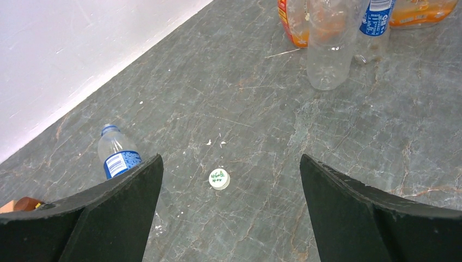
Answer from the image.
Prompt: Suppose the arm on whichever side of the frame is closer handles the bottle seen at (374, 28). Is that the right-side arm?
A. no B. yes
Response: B.

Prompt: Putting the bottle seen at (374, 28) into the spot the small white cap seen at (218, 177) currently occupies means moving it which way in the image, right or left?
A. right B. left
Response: B.

